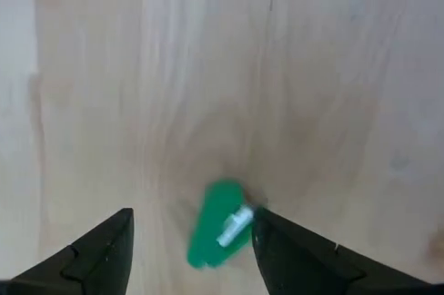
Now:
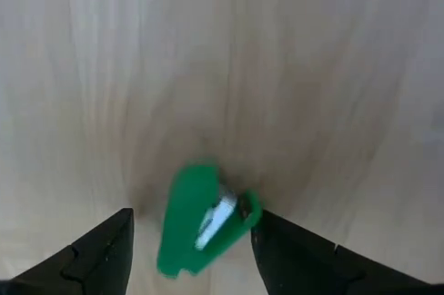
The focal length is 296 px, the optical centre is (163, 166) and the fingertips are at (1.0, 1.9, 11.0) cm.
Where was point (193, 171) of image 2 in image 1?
[217, 186]
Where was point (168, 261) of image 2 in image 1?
[197, 255]
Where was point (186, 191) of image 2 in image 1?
[210, 199]
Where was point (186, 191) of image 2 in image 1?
[211, 199]
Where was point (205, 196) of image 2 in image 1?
[226, 204]
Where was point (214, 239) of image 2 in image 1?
[235, 239]
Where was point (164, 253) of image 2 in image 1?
[193, 249]
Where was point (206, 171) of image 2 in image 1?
[228, 186]
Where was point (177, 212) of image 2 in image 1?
[205, 216]
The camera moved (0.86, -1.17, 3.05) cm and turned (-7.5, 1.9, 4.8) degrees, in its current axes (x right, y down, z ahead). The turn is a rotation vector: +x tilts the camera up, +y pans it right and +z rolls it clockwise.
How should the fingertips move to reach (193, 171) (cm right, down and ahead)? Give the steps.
Same point in image 1: (217, 186)
Lens distortion: small
Without the rotation = (217, 186) rotated by (7.5, -1.9, -4.8) degrees = (207, 143)
Shift in y = 143 − 171 = -28 px
Pixels from centre = 143 − 166 = -23 px
Depth = (focal length × move down − pixels from centre × move ahead) / shift = (296 × (-1.17) − (-23) × 3.05) / (-28) = (-346.32 − (-70.15)) / (-28) = -276.17 / (-28) = 9.9 cm
Right of the camera = (x − centre x) × depth / focal length = (193 − 163) × 9.9 / 296 = 1.0 cm
Down from the camera = (y − centre y) × depth / focal length = (171 − 166) × 9.9 / 296 = 0.2 cm
Offset = (right, down, depth) − fingertips = (1.0, 0.2, 9.9) − (1.0, 1.9, 11.0) = (0.0, -1.7, -1.1) cm
Would closing now pinch that exact spot? no
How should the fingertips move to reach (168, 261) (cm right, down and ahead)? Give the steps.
Same point in image 1: (197, 255)
Lens distortion: small
Without the rotation = (197, 255) rotated by (7.5, -1.9, -4.8) degrees = (192, 211)
Shift in y = 211 − 261 = -50 px
Pixels from centre = 211 − 166 = 45 px
Depth = (focal length × move down − pixels from centre × move ahead) / shift = (296 × (-1.17) − 45 × 3.05) / (-50) = (-346.32 − 137.25) / (-50) = -483.57 / (-50) = 9.7 cm
Right of the camera = (x − centre x) × depth / focal length = (168 − 163) × 9.7 / 296 = 0.2 cm
Down from the camera = (y − centre y) × depth / focal length = (261 − 166) × 9.7 / 296 = 3.1 cm
Offset = (right, down, depth) − fingertips = (0.2, 3.1, 9.7) − (1.0, 1.9, 11.0) = (-0.8, 1.2, -1.3) cm
Would closing now pinch that exact spot? yes
